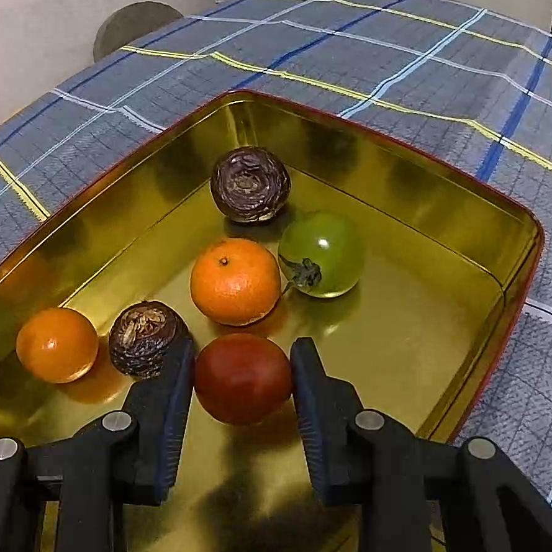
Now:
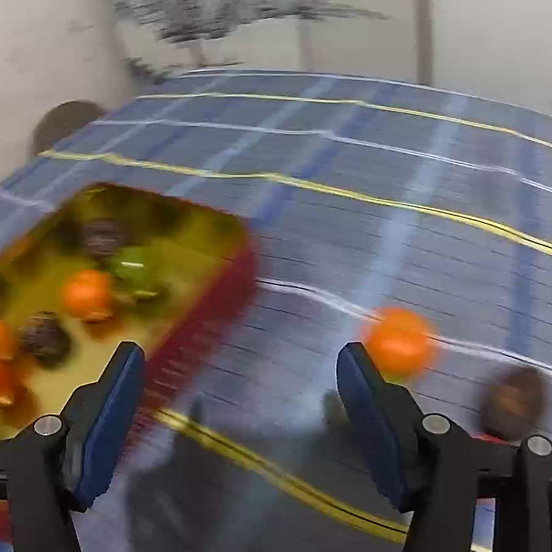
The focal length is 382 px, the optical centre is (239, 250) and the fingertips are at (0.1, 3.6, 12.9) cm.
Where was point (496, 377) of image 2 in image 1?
out of view
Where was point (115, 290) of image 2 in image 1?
[277, 277]
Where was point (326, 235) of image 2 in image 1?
out of view
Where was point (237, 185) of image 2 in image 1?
[431, 126]
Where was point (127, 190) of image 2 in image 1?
[284, 105]
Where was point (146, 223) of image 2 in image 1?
[306, 165]
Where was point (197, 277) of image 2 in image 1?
[414, 272]
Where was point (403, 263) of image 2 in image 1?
out of view
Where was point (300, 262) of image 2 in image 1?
[540, 269]
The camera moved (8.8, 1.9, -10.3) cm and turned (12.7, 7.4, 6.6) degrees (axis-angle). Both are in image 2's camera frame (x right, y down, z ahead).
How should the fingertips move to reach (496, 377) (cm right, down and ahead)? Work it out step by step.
In image 1: out of view, so can't triangulate
Depth: about 16.7 cm
Right of the camera: about 14.2 cm
Down from the camera: about 7.0 cm
Offset = (right, down, depth) - fingertips = (14.2, 7.0, 16.7) - (0.1, 3.6, 12.9) = (14.1, 3.4, 3.8) cm
If I closed now, would that point be between the fingertips? no
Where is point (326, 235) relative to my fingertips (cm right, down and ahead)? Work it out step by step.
In image 1: out of view, so can't triangulate
Depth: about 28.1 cm
Right of the camera: about 6.6 cm
Down from the camera: about -1.1 cm
Offset = (right, down, depth) - fingertips = (6.6, -1.1, 28.1) - (0.1, 3.6, 12.9) = (6.5, -4.7, 15.2) cm
If I closed now, would that point be between the fingertips? no
